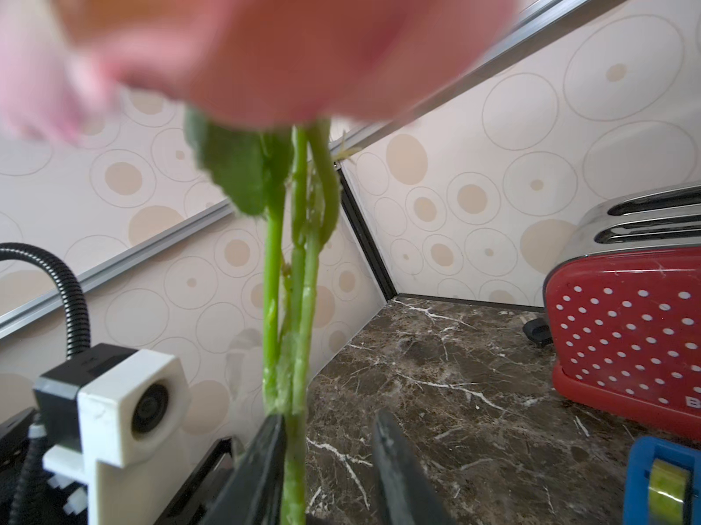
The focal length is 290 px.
Could you estimate how far point 211,285 is from the camera? No need to be exact. Use a full sentence.
Point 211,285 lies at roughly 62 cm from the camera.
Please give distance of point 98,288 from point 231,426. No need to be exact. Use a full sentence.
Point 98,288 and point 231,426 sit about 38 cm from each other.
Which one is closer to the lens, point 667,29 or point 98,288, in this image? Use a full sentence.
Comparing how far point 667,29 and point 98,288 are from the camera, the nearer is point 667,29.
How far away from the viewer does point 231,426 sit? No need to be exact. Use a full sentence.
From where the picture was taken, point 231,426 is about 64 cm away.
What distance separates point 271,484 from the camera? No need to be exact. Use a full sentence.
From where the picture was taken, point 271,484 is about 7 cm away.
Need depth of point 521,85 from the camera. No need to be exact. Use a full sentence.
Judging by eye, point 521,85 is 44 cm from the camera.
In three-dimensional space, how far apart are point 176,373 and point 521,85? No need to be exact. Use a full sentence.
Point 176,373 and point 521,85 are 54 cm apart.
